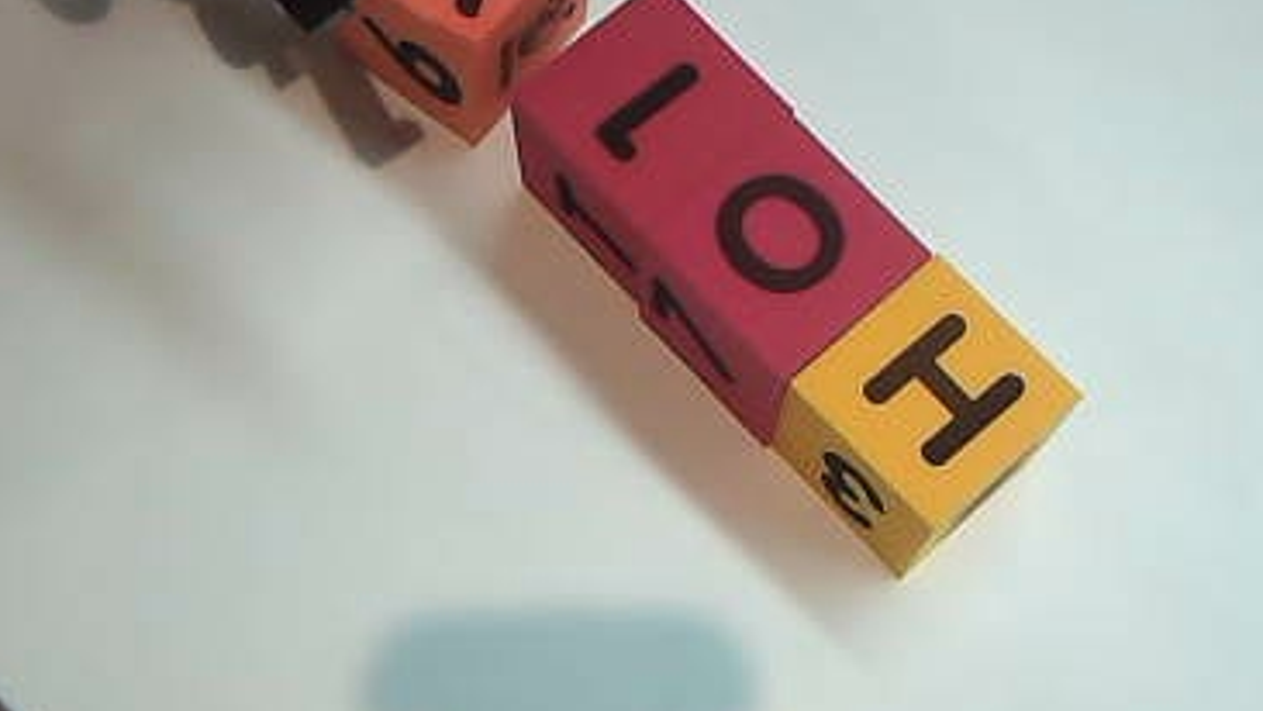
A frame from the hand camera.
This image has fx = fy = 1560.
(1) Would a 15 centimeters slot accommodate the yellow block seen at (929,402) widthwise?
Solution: yes
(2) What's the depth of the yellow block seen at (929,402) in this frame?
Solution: ~35 centimeters
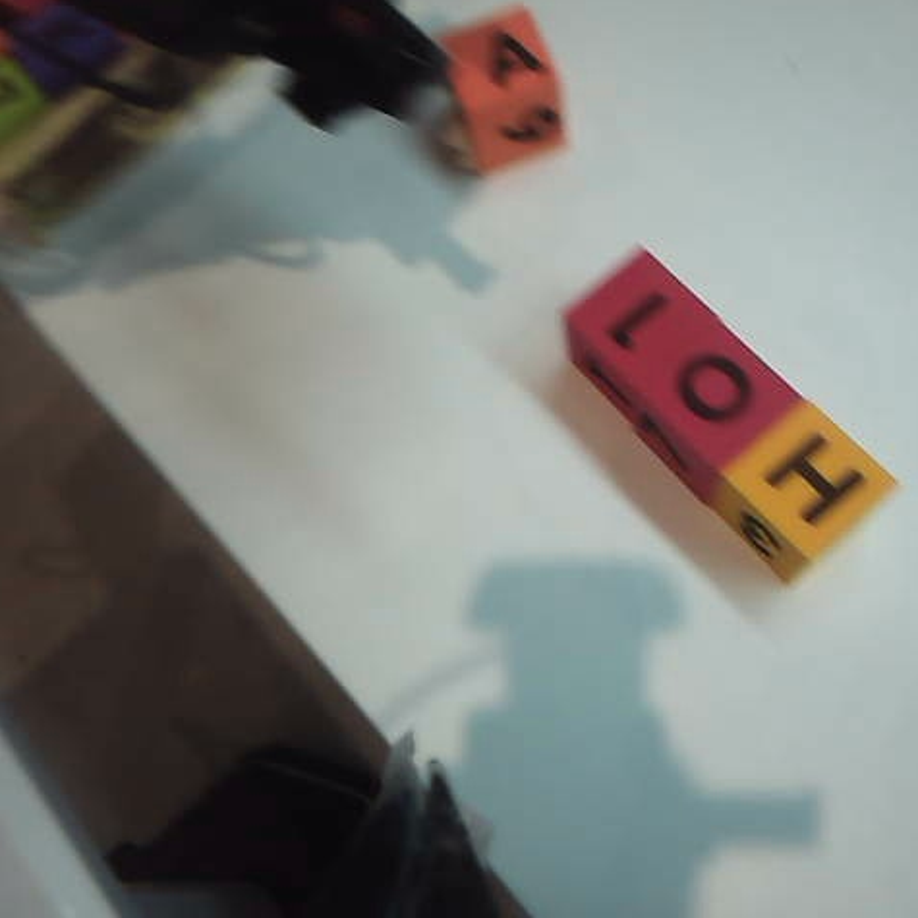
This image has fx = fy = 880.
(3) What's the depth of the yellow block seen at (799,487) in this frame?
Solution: ~34 centimeters
